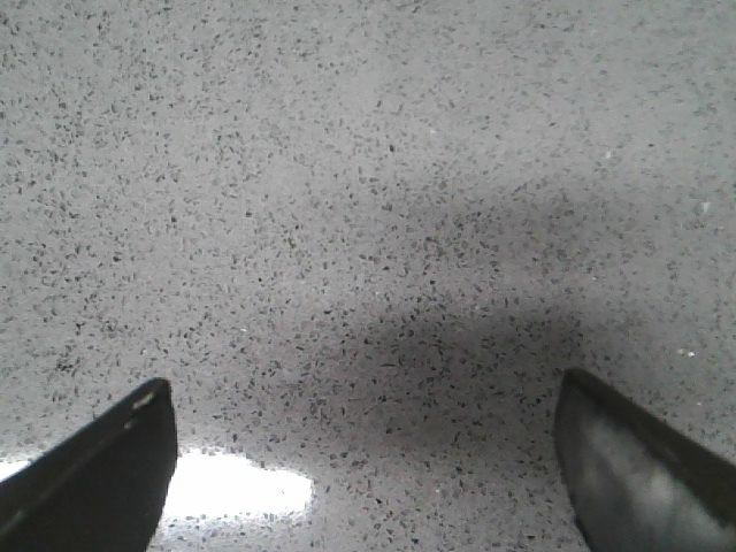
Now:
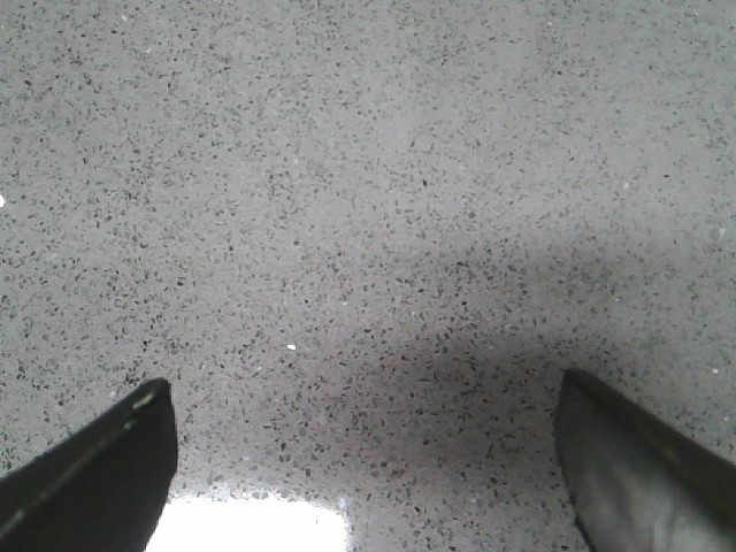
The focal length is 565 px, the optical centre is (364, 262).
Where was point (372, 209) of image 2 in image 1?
[333, 178]
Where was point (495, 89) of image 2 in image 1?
[471, 42]
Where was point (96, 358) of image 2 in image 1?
[22, 342]
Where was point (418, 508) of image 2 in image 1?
[379, 500]
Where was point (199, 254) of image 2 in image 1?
[137, 226]
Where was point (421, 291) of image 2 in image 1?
[386, 269]
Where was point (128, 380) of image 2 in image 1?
[60, 366]
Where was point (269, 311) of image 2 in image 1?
[218, 290]
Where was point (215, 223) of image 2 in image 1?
[155, 191]
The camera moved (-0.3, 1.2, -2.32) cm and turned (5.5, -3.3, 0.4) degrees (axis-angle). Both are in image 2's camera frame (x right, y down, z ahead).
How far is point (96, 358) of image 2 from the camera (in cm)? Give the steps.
Same point in image 1: (22, 342)
Lens distortion: small
Without the rotation = (22, 342) rotated by (-5.5, 3.3, -0.4) degrees = (60, 397)
Disparity in y = 397 - 358 = 39 px
Pixels from centre = 397 - 262 = 135 px
Depth = (focal length * move down - pixels from centre * move ahead) / disparity = (565 * 1.2 - 135 * (-2.32)) / 39 = (678 - (-313.2)) / 39 = 991.2 / 39 = 25.4 cm
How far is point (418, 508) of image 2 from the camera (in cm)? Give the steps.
Same point in image 1: (379, 500)
Lens distortion: small
Without the rotation = (379, 500) rotated by (-5.5, 3.3, -0.4) degrees = (415, 567)
Disparity in y = 567 - 508 = 59 px
Pixels from centre = 567 - 262 = 305 px
Depth = (focal length * move down - pixels from centre * move ahead) / disparity = (565 * 1.2 - 305 * (-2.32)) / 59 = (678 - (-707.6)) / 59 = 1385.6 / 59 = 23.5 cm
